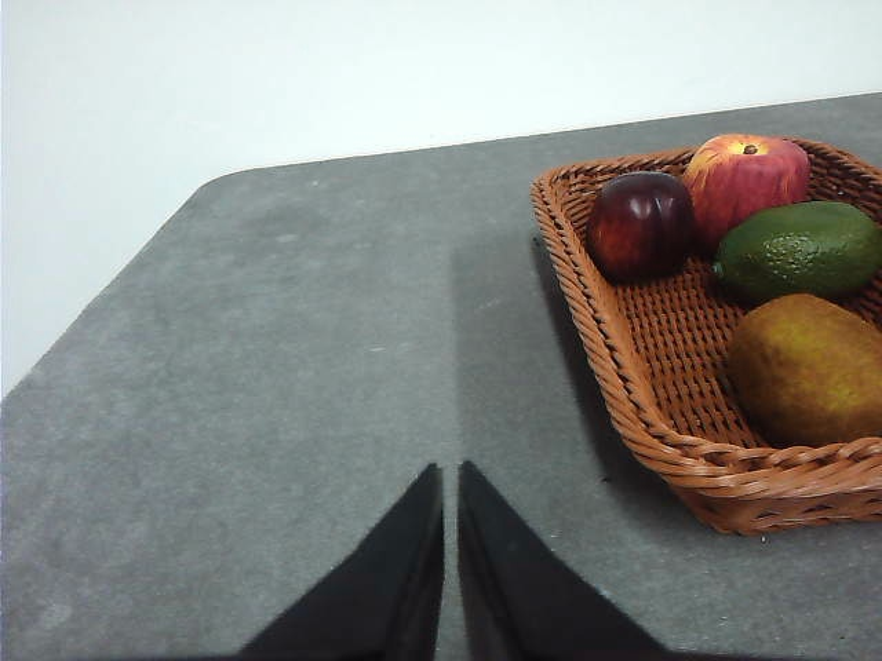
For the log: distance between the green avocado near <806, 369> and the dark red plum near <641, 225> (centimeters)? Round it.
14 cm

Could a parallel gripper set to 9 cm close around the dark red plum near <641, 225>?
yes

